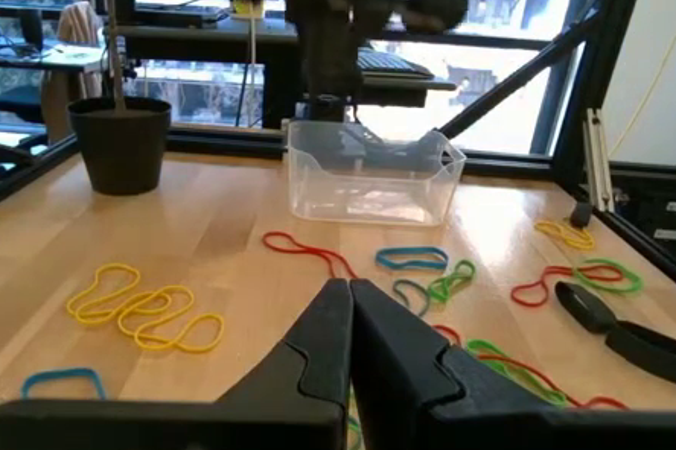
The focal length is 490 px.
To fit around the plant pot located at 121,136, the fingers should spread 4 inches.
